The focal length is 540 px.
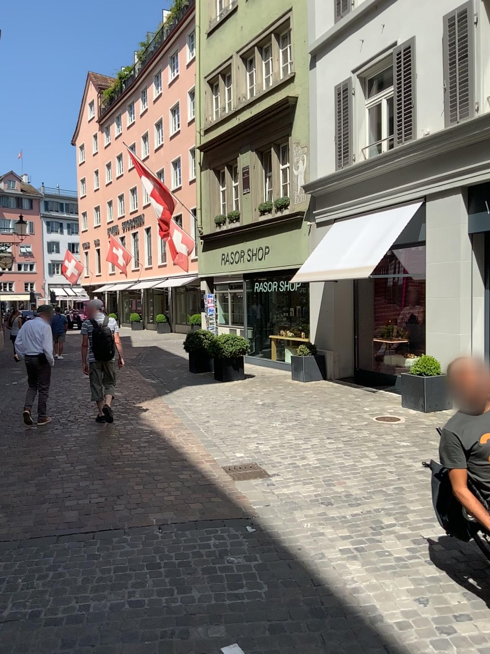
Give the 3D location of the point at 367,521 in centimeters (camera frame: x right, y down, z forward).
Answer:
(89, 144, 400)

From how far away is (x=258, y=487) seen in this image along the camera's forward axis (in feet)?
15.4

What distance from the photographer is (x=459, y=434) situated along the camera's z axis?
3104mm

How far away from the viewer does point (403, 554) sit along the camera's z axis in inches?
137

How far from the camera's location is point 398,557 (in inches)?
136

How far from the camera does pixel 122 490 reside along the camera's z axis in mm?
4648

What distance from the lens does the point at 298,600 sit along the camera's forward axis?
9.75ft

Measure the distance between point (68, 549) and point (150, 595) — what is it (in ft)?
2.84

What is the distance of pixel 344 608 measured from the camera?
9.52 feet

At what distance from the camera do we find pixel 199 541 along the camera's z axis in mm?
3689

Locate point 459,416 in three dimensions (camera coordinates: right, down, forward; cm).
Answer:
(124, 53, 317)

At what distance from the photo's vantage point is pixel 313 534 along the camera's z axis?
12.5 ft

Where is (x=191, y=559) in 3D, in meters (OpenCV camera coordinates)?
(-0.34, 1.48, 3.43)

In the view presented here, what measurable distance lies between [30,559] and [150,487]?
4.50 ft
